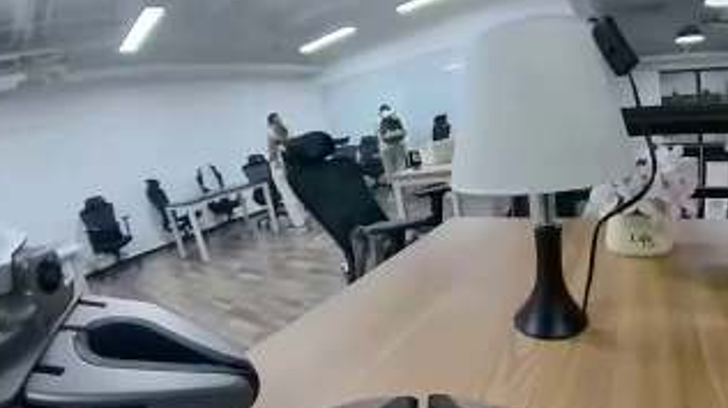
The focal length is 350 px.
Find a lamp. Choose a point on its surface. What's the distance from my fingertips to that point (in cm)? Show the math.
Where the fingertips would meet: pixel (396, 390), depth ≈ 10.7 cm
Lamp: pixel (540, 116), depth ≈ 31.5 cm
Ahead = object depth - fingertip depth = 31.5 - 10.7 = 20.8 cm
Right of the fingertips ≈ 12.3 cm
Down from the fingertips ≈ -15.8 cm
Total distance = sqrt(ahead^2 + right^2 + down^2) = sqrt(20.8^2 + 12.3^2 + (-15.8)^2) = 28.9 cm
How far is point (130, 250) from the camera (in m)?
4.625
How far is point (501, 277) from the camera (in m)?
0.633
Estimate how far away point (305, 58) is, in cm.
627.6
